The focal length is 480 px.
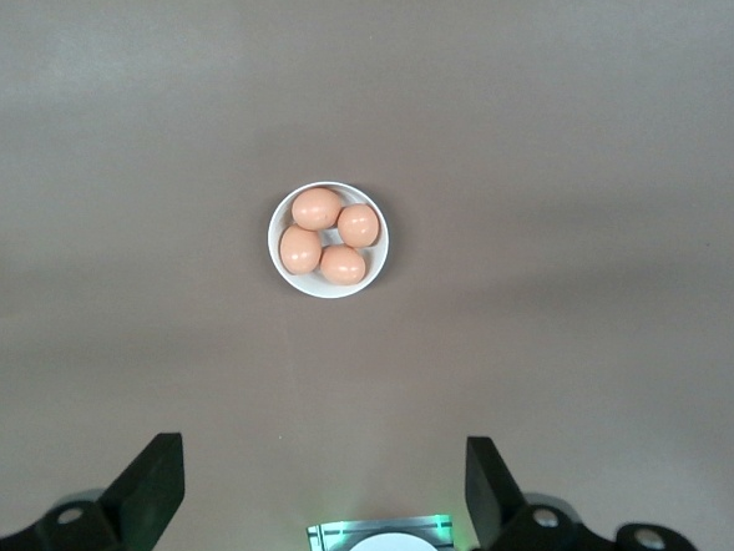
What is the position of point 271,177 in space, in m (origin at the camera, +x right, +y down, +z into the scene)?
(-0.101, -0.103, 0.504)

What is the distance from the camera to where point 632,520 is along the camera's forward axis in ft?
2.140

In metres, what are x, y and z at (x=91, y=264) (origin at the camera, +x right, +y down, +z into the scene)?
(-0.310, -0.012, 0.536)

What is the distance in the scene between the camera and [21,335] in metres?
0.565

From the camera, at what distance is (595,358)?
57.2 cm

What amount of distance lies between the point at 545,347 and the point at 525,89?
28.8 cm

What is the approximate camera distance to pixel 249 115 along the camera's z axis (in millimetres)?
483

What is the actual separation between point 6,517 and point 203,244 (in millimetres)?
500

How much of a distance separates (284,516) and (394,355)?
285mm

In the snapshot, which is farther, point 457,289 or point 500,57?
point 457,289

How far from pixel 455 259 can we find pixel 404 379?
0.523 ft

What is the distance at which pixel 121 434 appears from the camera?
0.610 metres

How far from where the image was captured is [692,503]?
25.25 inches

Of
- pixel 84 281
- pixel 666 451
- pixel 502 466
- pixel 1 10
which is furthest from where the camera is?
pixel 666 451

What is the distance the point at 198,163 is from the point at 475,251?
309 mm

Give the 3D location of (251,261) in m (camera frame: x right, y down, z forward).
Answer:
(-0.129, -0.016, 0.534)

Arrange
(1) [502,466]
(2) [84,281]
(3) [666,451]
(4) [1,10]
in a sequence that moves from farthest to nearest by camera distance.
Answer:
(3) [666,451]
(2) [84,281]
(4) [1,10]
(1) [502,466]

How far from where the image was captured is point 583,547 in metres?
0.101

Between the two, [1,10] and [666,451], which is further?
[666,451]

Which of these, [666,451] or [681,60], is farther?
[666,451]

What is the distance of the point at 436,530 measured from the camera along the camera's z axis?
660 millimetres

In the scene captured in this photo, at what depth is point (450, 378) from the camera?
0.581m

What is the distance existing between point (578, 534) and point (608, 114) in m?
0.479
